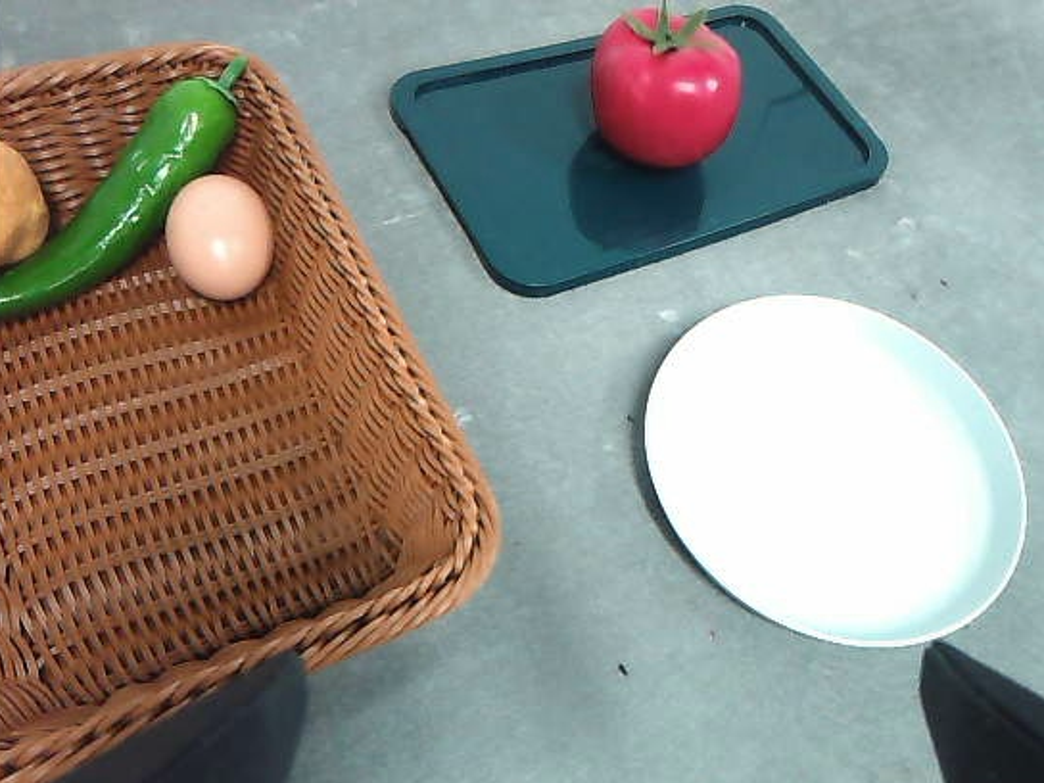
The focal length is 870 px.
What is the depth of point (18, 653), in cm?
31.1
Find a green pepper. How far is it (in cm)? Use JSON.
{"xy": [121, 190], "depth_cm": 37.6}
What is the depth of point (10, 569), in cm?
32.5
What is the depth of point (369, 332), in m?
0.348
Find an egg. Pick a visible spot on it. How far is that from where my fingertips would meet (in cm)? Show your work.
Where the fingertips would meet: pixel (624, 671), depth ≈ 12.3 cm
Egg: pixel (219, 235), depth ≈ 37.0 cm
Ahead = object depth - fingertip depth = 37.0 - 12.3 = 24.7 cm
Right of the fingertips ≈ -16.9 cm
Down from the fingertips ≈ -12.5 cm
Distance = √(ahead² + right² + down²) = √(24.7² + (-16.9)² + (-12.5)²) = 32.4 cm
